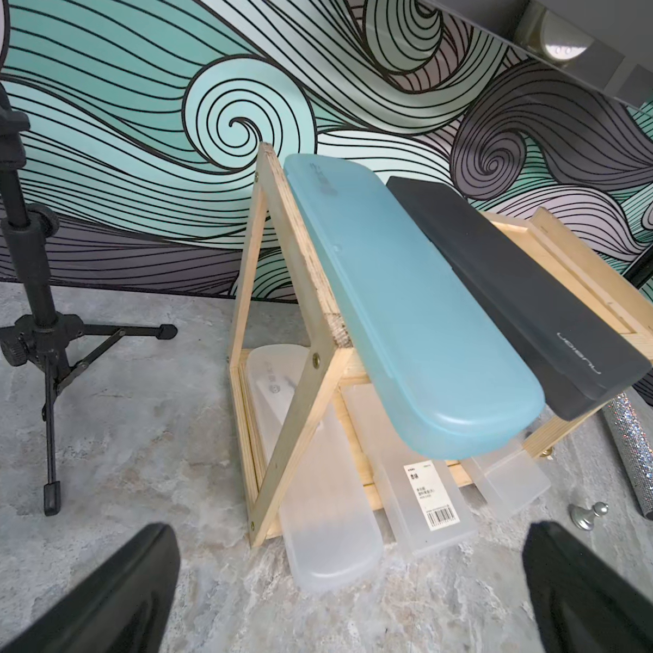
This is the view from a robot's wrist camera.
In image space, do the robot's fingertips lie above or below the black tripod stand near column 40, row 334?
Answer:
below
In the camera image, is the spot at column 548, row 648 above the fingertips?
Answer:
no
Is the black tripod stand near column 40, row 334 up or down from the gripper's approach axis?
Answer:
down
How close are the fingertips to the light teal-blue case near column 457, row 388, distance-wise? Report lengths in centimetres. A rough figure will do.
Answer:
8 cm
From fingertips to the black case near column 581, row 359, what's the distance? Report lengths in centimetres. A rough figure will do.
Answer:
17 cm
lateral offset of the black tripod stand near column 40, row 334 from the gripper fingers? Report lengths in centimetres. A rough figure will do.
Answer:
left: 23 cm
